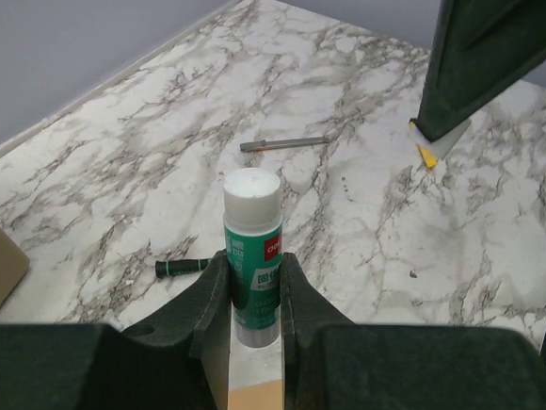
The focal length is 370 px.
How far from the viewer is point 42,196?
49.0 centimetres

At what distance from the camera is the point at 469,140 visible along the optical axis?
1.785 feet

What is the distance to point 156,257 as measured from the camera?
0.43 metres

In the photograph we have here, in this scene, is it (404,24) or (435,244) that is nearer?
(435,244)

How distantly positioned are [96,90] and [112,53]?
76mm

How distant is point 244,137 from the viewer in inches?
21.81

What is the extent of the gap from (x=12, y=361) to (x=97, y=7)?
27.52 inches

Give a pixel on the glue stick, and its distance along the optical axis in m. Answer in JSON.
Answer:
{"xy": [251, 257], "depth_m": 0.118}

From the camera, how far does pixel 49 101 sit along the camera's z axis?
1.941 ft

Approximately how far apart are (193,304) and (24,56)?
0.61 meters

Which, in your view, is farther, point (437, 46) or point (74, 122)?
point (74, 122)

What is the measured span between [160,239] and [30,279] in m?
0.15

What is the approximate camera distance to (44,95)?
581 millimetres

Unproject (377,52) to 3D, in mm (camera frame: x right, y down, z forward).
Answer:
(193, -283, 687)

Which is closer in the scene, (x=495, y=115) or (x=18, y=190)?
(x=18, y=190)

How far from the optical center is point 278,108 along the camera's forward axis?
59.3 centimetres

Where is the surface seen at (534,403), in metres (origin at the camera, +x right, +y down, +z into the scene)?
(0.022, 0.017, 0.030)

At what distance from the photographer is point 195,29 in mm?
744
